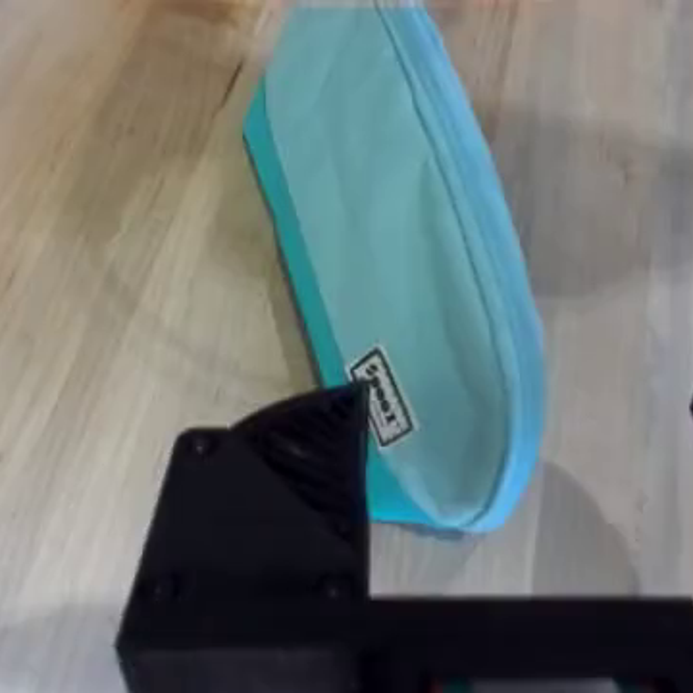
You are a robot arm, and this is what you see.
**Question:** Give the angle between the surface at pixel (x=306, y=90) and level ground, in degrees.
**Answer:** 72

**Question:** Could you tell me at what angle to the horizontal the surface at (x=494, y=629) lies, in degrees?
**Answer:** 44

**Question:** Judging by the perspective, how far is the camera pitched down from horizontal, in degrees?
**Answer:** 65

